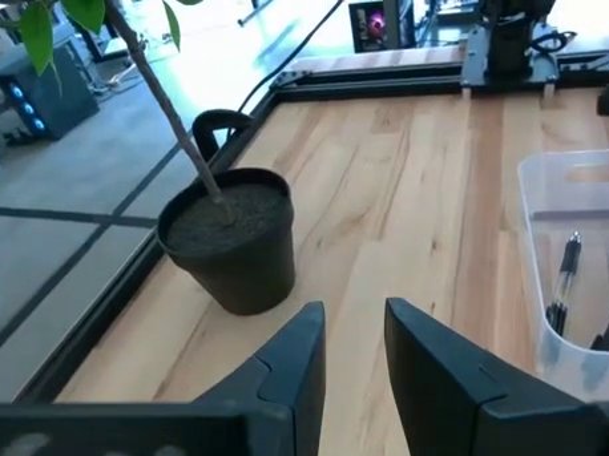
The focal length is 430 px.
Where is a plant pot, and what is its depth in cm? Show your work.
Location: (236, 257)
Edges: (161, 243), (292, 240)
Apparent size = sqrt((292 - 161)**2 + (243 - 240)**2) = 131 px
True size ~ 11.0 cm
Distance from the camera = focal length * true size / apparent size = 430 * 11.0 / 131 = 36.1 cm
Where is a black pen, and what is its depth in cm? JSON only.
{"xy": [557, 310], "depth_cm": 34.6}
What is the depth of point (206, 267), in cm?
34.5
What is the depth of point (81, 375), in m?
0.40
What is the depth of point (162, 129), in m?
2.83
